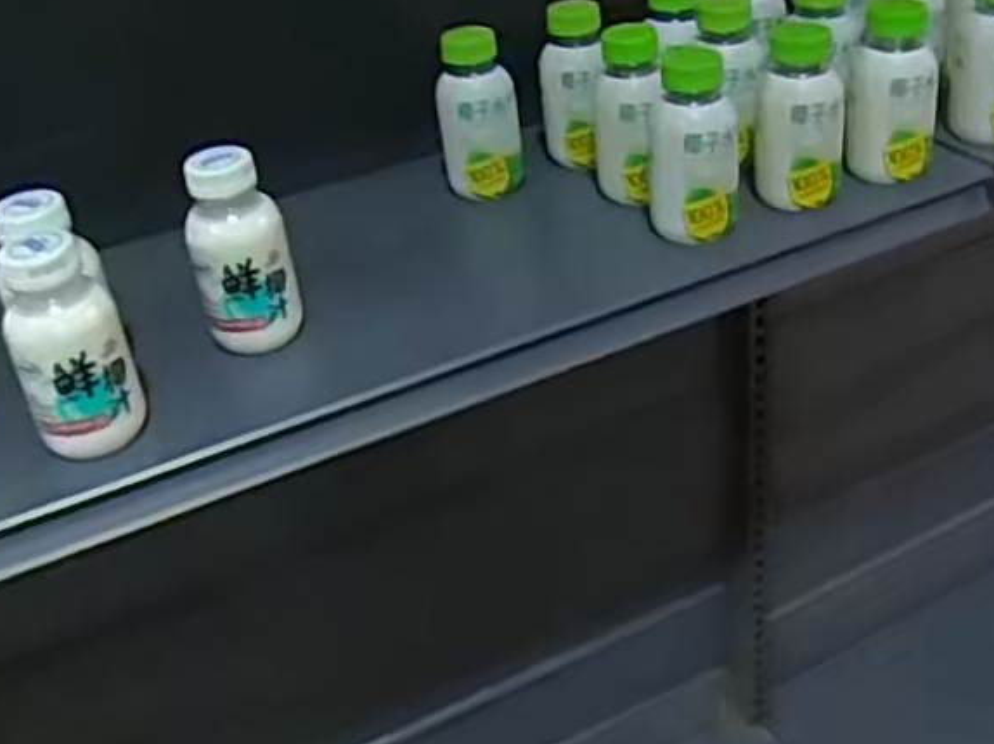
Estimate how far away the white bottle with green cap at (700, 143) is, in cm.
76.3
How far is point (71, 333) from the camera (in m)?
0.61
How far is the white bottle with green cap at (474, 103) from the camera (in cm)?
85.9
